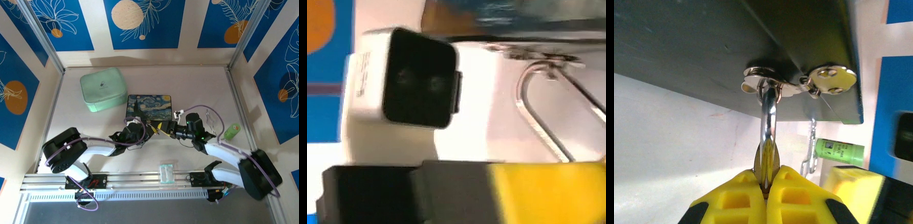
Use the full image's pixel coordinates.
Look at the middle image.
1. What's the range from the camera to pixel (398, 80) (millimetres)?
Approximately 180 millimetres.
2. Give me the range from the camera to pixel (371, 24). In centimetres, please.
It's 73.5 centimetres away.
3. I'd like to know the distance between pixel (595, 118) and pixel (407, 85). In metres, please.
Looks like 0.125 metres.
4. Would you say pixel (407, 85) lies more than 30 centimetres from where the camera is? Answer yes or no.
no
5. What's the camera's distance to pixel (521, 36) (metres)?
It's about 0.142 metres away.
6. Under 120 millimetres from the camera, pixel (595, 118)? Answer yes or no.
no
